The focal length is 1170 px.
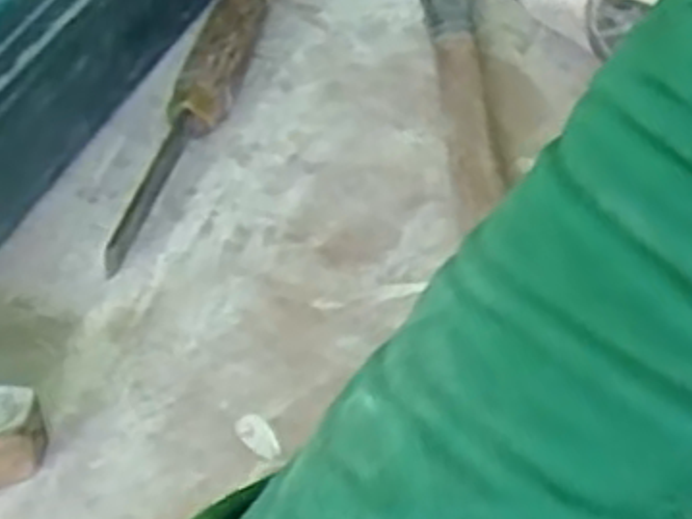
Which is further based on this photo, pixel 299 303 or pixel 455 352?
pixel 299 303

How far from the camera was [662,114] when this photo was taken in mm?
286

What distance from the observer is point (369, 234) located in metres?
0.550

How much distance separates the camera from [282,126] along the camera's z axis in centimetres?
58.7

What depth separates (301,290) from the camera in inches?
20.85

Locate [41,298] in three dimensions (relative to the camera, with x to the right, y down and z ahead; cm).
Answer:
(-13.7, 1.7, 52.0)

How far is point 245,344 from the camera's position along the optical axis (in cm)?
51.0

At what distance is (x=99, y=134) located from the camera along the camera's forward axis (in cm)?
57.3

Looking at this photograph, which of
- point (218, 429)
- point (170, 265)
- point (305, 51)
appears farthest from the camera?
point (305, 51)

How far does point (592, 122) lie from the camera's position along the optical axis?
0.976 ft

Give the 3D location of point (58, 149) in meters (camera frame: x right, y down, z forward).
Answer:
(-0.136, -0.052, 0.548)

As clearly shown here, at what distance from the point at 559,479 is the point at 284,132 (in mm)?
333

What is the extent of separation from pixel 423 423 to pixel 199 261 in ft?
0.865

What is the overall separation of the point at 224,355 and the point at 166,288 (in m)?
0.045

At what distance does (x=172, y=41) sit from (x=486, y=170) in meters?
0.182

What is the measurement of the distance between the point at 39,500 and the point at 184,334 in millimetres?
94

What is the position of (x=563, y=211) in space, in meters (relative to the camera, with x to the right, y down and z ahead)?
(0.053, -0.012, 0.288)

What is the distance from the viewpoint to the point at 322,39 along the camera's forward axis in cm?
62.9

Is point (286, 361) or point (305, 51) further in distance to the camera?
point (305, 51)

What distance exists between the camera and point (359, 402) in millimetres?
308

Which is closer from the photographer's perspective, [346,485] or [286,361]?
[346,485]

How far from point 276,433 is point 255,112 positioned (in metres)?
0.182

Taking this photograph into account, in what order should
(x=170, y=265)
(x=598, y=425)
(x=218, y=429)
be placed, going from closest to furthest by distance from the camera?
(x=598, y=425) → (x=218, y=429) → (x=170, y=265)
